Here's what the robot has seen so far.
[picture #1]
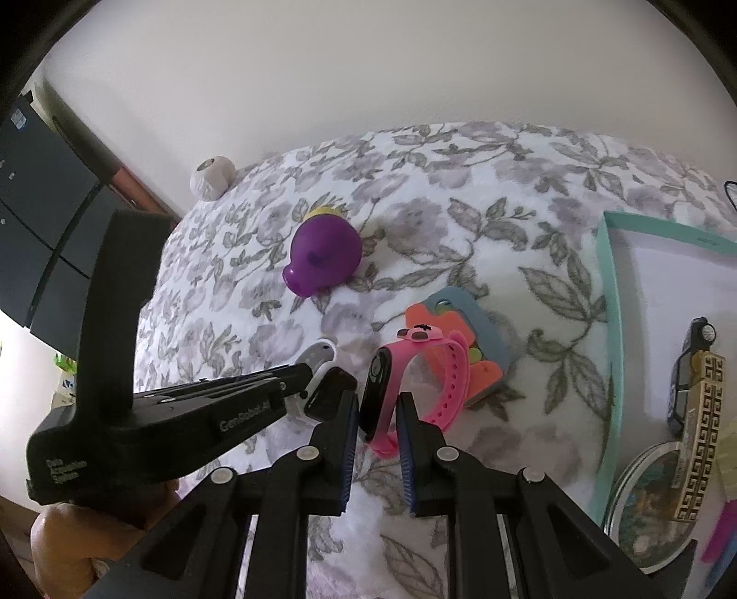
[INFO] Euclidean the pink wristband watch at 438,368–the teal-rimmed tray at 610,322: 11.3cm
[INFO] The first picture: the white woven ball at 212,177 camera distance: 47.8cm
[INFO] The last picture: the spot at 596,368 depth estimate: 12.8cm
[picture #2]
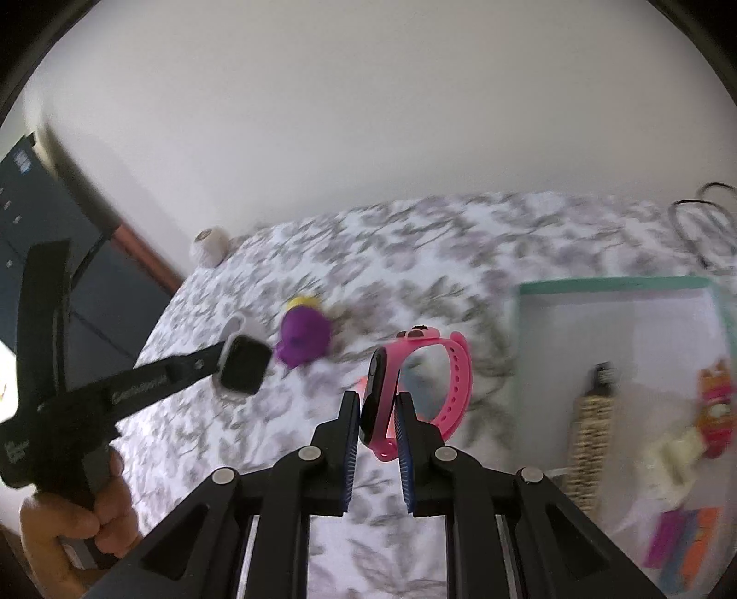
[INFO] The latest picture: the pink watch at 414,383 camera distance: 24.2cm
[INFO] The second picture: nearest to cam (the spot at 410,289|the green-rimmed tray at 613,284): the green-rimmed tray at 613,284
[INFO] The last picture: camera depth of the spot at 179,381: 11.5cm
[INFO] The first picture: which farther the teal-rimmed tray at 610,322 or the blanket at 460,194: the blanket
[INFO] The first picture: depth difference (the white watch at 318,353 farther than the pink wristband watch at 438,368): 3.2cm
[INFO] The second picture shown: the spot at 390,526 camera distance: 17.8cm
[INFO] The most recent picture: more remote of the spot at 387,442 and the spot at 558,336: the spot at 558,336
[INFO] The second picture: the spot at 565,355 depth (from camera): 19.0cm
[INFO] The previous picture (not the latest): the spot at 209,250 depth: 40.2cm
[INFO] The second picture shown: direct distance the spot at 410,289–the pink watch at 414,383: 10.9cm
